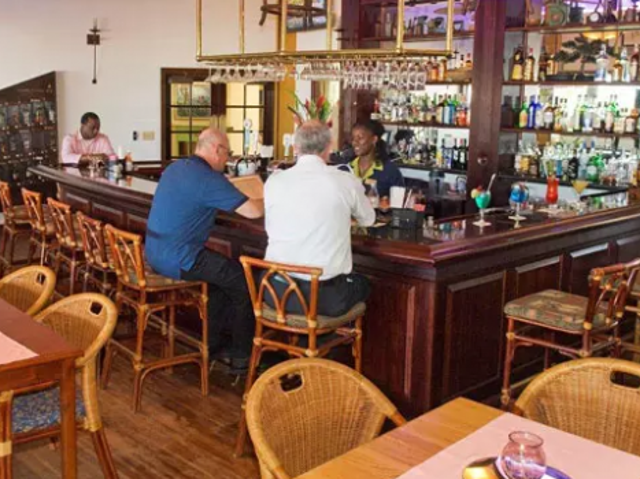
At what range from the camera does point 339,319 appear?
13.1 feet

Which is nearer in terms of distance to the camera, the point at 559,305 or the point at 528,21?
the point at 559,305

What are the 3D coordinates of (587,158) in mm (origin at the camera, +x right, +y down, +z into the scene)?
(2261, -691, 7207)

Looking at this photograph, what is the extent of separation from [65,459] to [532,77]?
5.62 meters

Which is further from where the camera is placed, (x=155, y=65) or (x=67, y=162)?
(x=155, y=65)

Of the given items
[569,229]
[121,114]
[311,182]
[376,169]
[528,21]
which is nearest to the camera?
[311,182]

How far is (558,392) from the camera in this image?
8.84 feet

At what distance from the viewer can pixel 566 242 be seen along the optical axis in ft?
16.3

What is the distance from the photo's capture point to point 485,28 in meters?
7.35

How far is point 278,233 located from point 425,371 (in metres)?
1.01

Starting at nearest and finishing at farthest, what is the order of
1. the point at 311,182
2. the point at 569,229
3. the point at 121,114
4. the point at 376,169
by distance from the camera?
the point at 311,182 < the point at 569,229 < the point at 376,169 < the point at 121,114

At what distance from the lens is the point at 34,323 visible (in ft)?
10.2

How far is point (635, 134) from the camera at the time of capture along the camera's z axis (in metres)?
6.77

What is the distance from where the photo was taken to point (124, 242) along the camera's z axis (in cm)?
453

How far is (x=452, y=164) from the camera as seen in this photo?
8.19 m

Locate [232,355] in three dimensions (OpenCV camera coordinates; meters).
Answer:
(-0.53, 0.70, 5.02)

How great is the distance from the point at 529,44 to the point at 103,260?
14.7 ft

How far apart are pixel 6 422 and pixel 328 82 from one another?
807 centimetres

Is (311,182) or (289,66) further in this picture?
(289,66)

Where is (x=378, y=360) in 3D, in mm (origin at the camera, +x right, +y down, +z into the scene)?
(306, 632, 4377)

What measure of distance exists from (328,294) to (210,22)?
7.92m

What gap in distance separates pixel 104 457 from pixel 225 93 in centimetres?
854

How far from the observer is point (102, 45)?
10428 millimetres
